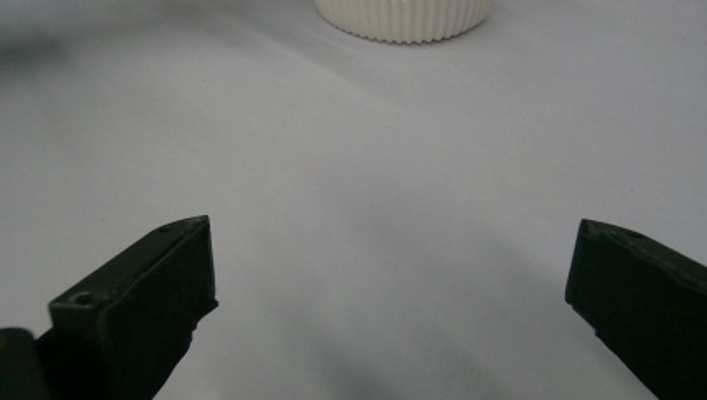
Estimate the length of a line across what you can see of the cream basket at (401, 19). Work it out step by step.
Real size ≈ 11.6 cm
Edge pixels: (327, 21), (482, 21)
Apparent size = 482 − 327 = 155 px
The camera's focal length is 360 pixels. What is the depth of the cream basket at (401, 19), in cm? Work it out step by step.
Distance = focal length × real size / apparent size = 360 × 11.6 / 155 = 26.9 cm
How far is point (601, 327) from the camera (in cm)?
7.3
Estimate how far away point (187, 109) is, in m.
0.23
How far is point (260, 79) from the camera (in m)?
0.25
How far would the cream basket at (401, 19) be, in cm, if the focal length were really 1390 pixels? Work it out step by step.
Distance = focal length × real size / apparent size = 1390 × 11.6 / 155 = 104.0 cm
